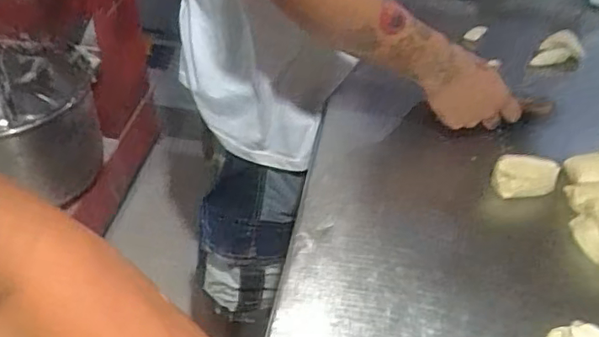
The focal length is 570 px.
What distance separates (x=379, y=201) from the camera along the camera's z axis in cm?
62.4

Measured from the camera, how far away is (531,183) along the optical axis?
2.063 ft

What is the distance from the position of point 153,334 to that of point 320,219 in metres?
0.33

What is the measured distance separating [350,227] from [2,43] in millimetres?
915

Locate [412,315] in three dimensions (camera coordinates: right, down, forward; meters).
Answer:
(0.103, 0.134, 0.518)

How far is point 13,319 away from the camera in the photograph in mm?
254

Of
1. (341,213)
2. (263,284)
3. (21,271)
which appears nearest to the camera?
(21,271)

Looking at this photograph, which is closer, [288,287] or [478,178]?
[288,287]

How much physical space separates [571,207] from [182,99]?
1.50 meters

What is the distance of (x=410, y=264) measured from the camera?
1.834 ft

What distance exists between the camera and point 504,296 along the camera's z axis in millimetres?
536

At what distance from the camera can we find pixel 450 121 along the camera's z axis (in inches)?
27.10

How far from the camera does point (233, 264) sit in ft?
2.98

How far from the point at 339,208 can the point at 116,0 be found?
1079 mm

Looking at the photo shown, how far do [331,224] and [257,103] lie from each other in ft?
0.78

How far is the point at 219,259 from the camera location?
909 mm

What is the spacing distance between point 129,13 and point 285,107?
3.021ft

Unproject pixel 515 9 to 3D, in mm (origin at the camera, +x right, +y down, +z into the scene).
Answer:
(391, -287, 1027)

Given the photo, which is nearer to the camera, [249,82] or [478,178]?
[478,178]

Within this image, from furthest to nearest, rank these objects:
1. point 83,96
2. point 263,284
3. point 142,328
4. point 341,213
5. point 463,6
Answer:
point 83,96, point 463,6, point 263,284, point 341,213, point 142,328

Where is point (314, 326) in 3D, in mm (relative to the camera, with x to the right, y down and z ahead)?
(13, 140, 502)

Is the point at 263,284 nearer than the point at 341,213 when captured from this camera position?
No

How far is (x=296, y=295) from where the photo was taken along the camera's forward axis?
1.720 feet
